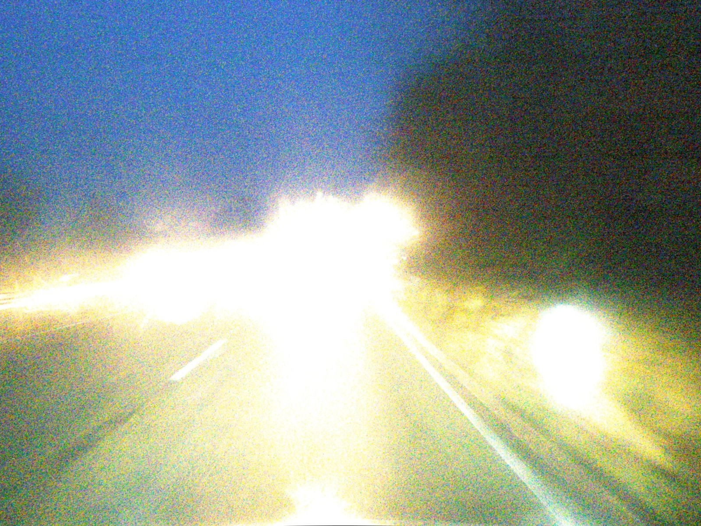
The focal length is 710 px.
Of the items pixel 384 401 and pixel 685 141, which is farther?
pixel 685 141

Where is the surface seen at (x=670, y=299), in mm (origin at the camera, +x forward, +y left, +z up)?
(7578, -3407, -369)

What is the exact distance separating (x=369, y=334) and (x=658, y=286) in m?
6.54

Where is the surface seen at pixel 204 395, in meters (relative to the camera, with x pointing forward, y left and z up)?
(7.81, 1.62, -1.40)

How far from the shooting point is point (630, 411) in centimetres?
593

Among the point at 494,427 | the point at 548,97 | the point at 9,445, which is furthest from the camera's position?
the point at 548,97

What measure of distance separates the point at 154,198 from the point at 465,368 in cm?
1790

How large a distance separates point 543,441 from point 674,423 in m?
1.37

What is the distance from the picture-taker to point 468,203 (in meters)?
21.4

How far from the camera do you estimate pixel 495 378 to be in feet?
27.5

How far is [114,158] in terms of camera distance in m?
24.2

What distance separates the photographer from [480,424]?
264 inches

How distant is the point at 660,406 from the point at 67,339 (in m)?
10.0

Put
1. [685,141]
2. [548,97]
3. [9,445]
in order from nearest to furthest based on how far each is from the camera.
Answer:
1. [9,445]
2. [685,141]
3. [548,97]

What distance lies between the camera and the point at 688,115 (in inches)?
370

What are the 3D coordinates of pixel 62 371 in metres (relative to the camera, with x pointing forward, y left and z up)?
(9.21, 3.76, -1.35)

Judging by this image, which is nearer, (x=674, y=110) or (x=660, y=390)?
(x=660, y=390)

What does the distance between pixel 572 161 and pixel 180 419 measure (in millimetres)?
10407

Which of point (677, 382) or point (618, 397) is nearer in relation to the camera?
point (677, 382)

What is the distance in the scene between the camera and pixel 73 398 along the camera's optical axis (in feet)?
24.9

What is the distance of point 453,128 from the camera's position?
2570cm

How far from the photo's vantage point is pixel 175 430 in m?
6.23

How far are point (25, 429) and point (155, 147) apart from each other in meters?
19.4
